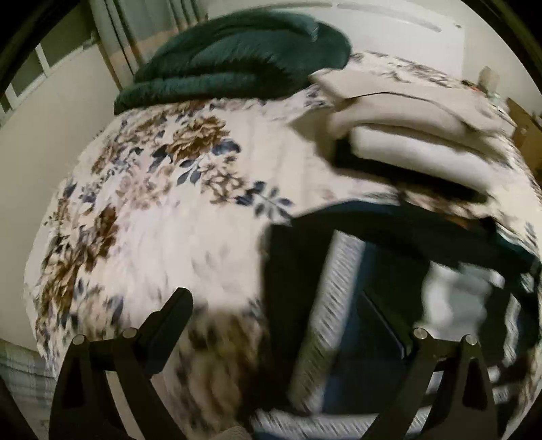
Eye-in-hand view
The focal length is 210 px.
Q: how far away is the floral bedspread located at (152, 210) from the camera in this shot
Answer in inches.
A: 13 in
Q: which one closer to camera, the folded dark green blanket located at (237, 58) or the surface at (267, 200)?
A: the surface at (267, 200)
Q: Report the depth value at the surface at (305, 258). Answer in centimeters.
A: 23 cm
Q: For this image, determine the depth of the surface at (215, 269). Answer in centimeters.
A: 26 cm
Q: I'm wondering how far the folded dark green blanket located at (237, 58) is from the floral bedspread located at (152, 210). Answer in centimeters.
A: 46 cm
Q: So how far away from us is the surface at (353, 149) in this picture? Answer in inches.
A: 10 in
